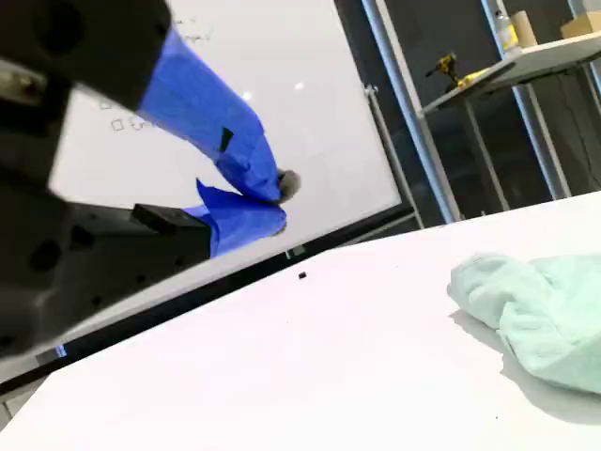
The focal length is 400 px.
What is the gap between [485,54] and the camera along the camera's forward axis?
2.146 m

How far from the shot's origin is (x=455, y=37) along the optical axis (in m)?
2.143

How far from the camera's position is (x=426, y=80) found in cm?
212.5

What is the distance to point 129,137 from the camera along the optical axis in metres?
0.861
